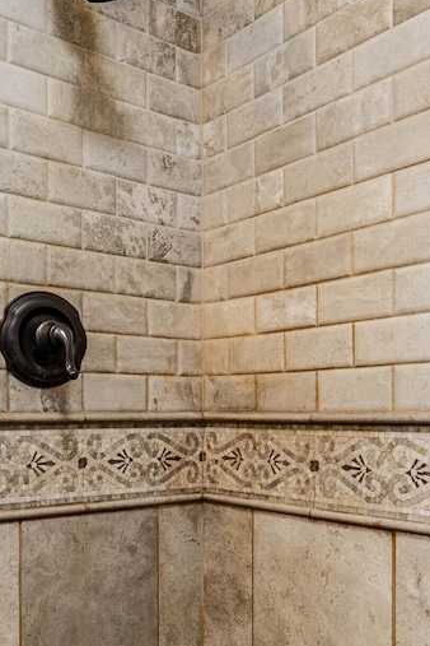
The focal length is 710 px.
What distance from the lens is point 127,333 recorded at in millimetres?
1523

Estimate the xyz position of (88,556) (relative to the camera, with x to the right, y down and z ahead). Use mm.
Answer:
(-256, 467, 1435)

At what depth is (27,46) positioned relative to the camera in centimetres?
138

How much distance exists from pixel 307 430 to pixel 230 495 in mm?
271

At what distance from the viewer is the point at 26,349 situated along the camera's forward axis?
52.0 inches

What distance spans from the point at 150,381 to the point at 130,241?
12.2 inches

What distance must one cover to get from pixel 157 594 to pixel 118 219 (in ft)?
2.65

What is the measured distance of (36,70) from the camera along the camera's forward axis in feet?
4.57

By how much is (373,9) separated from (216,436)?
93 centimetres

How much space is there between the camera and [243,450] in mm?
1560

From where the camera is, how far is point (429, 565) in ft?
4.02

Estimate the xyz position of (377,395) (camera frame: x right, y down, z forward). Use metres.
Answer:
(0.28, 0.13, 1.30)

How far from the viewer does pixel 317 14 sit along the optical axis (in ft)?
4.74

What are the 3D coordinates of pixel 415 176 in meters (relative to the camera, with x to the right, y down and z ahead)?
(0.34, -0.25, 1.26)

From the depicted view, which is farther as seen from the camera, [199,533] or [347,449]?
[199,533]

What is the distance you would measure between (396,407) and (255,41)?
2.81 ft

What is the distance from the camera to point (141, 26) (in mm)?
1591

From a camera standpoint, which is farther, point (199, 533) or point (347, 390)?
point (199, 533)

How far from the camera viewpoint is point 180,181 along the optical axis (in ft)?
5.40

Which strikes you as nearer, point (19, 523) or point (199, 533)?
point (19, 523)

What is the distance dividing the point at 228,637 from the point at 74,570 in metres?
0.39
